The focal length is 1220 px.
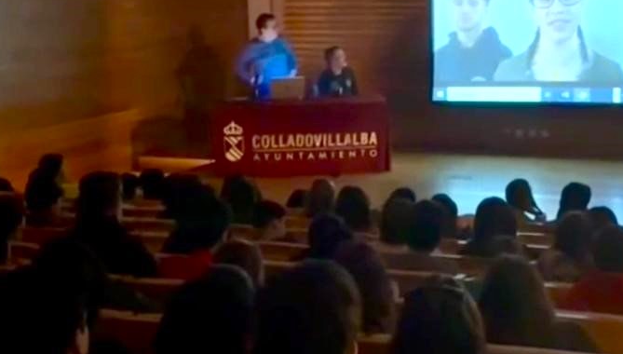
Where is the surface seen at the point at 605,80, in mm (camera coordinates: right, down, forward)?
(2716, -889, 11142)

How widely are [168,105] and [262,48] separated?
117 cm

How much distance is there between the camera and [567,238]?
5198 mm

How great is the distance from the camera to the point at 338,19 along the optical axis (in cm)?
1254

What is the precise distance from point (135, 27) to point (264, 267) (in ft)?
24.0

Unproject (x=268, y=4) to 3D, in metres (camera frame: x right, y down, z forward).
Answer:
(-0.46, -1.85, 13.00)

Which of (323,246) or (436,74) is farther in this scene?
(436,74)

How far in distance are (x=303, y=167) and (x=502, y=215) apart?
5.32 meters

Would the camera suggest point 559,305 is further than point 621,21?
No

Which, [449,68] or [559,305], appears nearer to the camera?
[559,305]

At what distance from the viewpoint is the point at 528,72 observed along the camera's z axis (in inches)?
451

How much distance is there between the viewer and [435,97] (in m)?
12.0

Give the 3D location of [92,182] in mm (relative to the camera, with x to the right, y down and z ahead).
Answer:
(-845, 19, 4737)

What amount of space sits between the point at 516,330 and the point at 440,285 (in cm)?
92

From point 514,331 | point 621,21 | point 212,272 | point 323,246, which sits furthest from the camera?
point 621,21

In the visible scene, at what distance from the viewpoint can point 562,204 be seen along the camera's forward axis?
6525mm

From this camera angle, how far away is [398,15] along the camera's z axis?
40.1ft

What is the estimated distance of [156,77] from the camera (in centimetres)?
1175

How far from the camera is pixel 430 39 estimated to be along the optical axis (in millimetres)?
12005

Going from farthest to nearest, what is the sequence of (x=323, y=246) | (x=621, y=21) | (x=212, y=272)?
(x=621, y=21) > (x=323, y=246) > (x=212, y=272)

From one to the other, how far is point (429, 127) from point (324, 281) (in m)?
9.77

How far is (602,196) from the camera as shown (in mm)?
9583

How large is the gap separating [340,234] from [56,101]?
642cm
